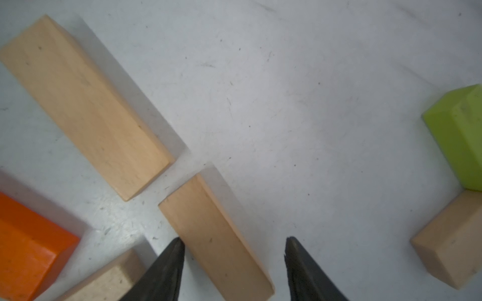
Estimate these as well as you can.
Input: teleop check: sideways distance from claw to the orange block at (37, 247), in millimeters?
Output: left by 93 millimeters
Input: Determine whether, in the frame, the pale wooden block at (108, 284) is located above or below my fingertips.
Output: below
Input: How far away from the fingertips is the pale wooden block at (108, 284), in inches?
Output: about 2.6 inches
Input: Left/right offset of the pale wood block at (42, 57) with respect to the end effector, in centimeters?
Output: left by 9.3 centimeters
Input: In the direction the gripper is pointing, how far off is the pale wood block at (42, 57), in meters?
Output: about 0.027 meters
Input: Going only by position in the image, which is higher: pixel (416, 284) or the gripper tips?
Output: the gripper tips
